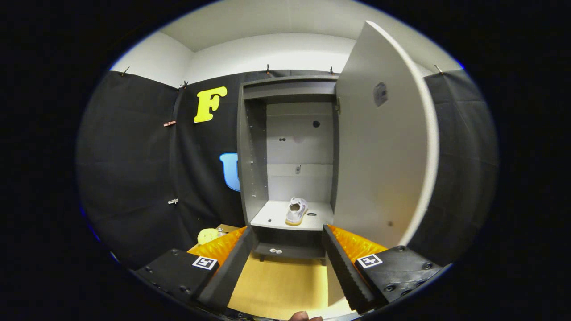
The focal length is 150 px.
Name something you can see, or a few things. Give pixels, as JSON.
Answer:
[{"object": "open door", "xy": [379, 156]}]

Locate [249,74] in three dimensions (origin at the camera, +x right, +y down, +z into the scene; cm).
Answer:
(-28.7, -78.3, 85.1)

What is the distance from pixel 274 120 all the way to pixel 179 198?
39.34 inches

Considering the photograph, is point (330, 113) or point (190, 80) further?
point (190, 80)

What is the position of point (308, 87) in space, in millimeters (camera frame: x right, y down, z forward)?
(71, -313, 432)

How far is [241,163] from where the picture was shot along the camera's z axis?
0.508 metres

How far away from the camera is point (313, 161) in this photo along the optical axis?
752 mm

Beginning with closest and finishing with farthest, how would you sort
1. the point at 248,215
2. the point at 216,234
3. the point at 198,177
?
the point at 248,215
the point at 216,234
the point at 198,177

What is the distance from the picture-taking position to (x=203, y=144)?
919 millimetres

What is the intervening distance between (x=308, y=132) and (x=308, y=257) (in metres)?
0.702

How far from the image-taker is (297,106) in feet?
2.397

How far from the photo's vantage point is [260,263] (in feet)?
2.039

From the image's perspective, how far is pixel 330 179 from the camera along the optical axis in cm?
74.6

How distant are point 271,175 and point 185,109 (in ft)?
3.088

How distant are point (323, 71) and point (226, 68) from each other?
2.732 ft

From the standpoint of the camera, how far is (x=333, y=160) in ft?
2.398

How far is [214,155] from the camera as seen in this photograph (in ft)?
3.034

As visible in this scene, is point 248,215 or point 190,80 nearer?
point 248,215
